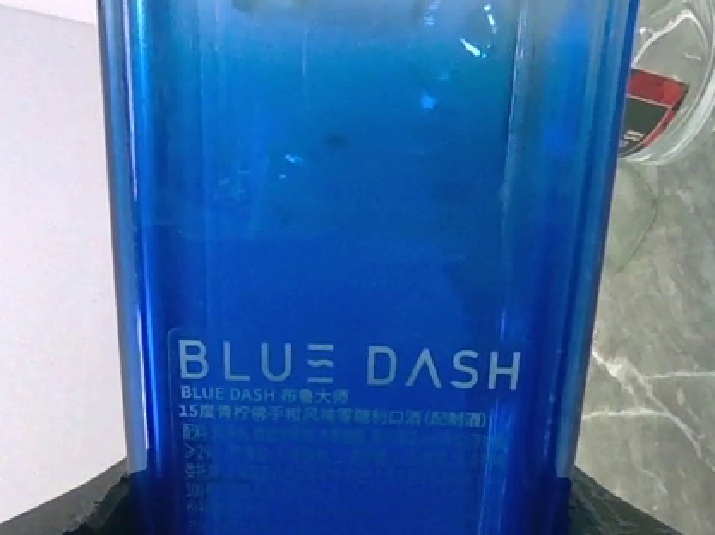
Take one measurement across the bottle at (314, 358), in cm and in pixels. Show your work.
Real size ≈ 6.3 cm
Edges: (124, 358), (585, 358)
Apparent size = 585 - 124 = 461 px
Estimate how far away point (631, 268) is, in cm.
43.0
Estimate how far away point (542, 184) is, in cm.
9.6
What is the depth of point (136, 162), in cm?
9.2
